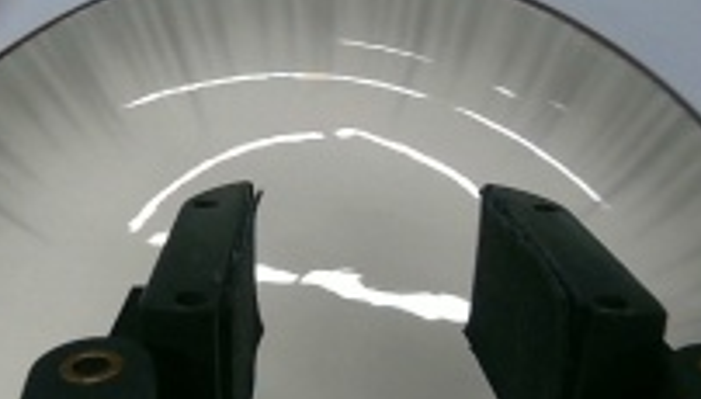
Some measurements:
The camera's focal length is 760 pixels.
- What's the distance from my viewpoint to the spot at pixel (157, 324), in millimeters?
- about 75 millimeters
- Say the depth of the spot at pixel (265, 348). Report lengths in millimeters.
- about 163 millimeters
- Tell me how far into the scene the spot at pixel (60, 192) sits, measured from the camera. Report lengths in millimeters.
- about 169 millimeters
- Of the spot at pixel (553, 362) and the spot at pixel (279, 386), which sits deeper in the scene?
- the spot at pixel (279, 386)
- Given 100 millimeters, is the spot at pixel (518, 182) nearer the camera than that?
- nope
